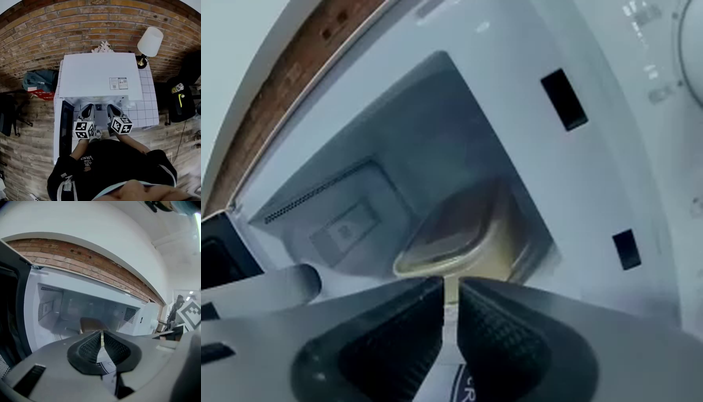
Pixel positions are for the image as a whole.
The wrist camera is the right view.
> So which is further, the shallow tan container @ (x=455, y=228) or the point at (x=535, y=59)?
The shallow tan container @ (x=455, y=228)
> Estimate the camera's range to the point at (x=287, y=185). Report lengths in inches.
6.6 in
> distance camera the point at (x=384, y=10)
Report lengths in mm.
83 mm
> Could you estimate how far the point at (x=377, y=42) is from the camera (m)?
0.093 m
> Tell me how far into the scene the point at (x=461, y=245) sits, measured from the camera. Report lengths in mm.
202 mm
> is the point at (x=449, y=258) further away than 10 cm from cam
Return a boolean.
True
